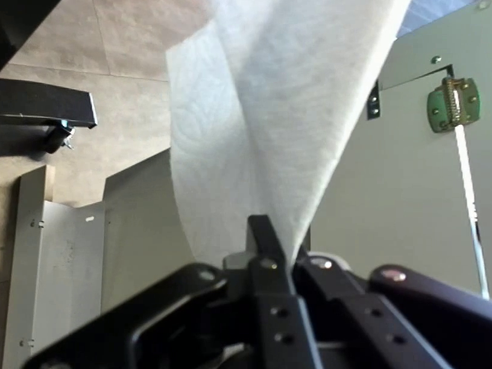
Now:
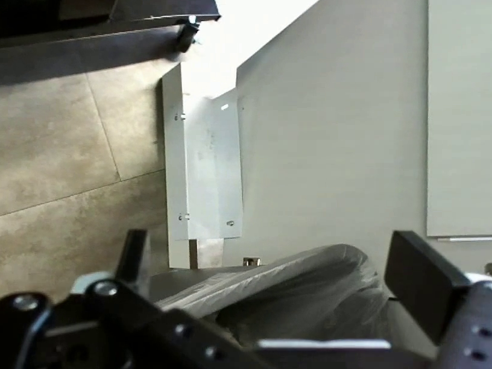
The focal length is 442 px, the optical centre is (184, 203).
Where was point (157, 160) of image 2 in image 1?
[0, 270]
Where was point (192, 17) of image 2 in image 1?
[65, 121]
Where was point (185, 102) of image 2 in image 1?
[46, 208]
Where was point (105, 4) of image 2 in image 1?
out of view
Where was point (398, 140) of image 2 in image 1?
hidden
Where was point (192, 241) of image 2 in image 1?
out of view
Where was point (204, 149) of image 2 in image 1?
[61, 264]
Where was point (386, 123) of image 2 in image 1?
hidden
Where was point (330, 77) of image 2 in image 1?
hidden
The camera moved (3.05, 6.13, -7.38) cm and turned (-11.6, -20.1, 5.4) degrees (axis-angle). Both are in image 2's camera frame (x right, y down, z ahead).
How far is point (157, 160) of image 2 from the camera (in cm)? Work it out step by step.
Match in image 1: (0, 270)
Lens distortion: small
With the camera's turn undone = (0, 270) rotated by (11.6, 20.1, -5.4) degrees = (168, 186)
Parallax in y = 186 - 160 = 26 px
Pixels from centre = 186 - 203 = -17 px
Depth = (focal length · move down - pixels from centre · move ahead) / parallax = (442 · 6.13 - (-17) · (-7.38)) / 26 = (2709.46 - 125.46) / 26 = 2584 / 26 = 99.4 cm
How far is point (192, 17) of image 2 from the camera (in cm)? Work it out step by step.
Match in image 1: (65, 121)
Lens distortion: small
With the camera's turn undone = (65, 121) rotated by (11.6, 20.1, -5.4) degrees = (209, 32)
Parallax in x = 209 - 192 = 17 px
Pixels from centre = 209 - 184 = 25 px
Depth = (focal length · move right - pixels from centre · move ahead) / parallax = (442 · 3.05 - 25 · (-7.38)) / 17 = (1348.1 - (-184.5)) / 17 = 1532.6 / 17 = 90.2 cm
